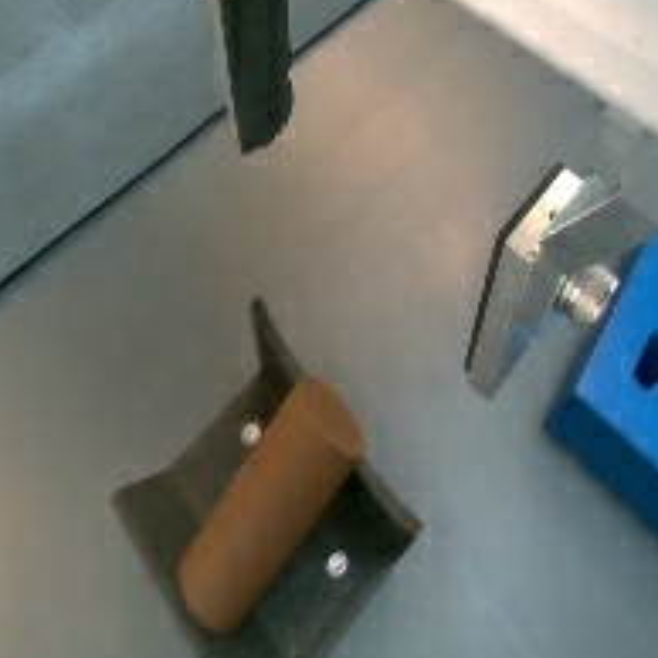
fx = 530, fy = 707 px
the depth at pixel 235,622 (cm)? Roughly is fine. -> roughly 26 cm
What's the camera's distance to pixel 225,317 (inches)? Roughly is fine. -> roughly 14 in
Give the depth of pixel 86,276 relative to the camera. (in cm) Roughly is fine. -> roughly 36 cm
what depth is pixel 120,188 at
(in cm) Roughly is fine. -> roughly 38 cm
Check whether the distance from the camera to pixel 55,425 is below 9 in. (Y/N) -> N
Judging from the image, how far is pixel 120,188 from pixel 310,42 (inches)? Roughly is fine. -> roughly 7 in
